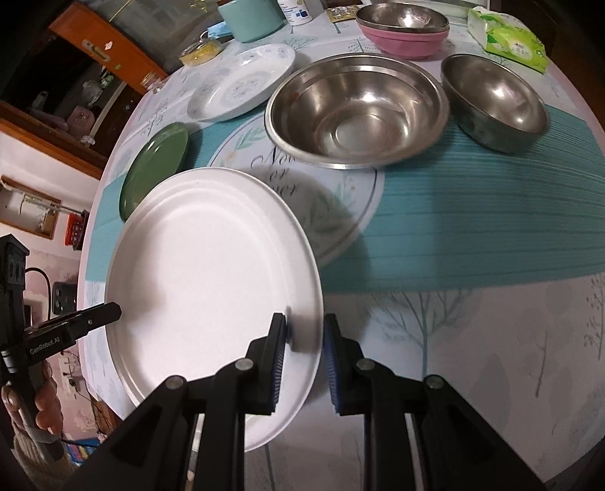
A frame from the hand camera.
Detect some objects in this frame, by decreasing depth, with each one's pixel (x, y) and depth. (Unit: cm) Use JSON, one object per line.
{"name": "green plate", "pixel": [163, 156], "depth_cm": 28.6}
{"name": "large metal bowl", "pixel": [352, 111], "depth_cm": 19.2}
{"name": "white patterned plate", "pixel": [332, 207], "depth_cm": 18.5}

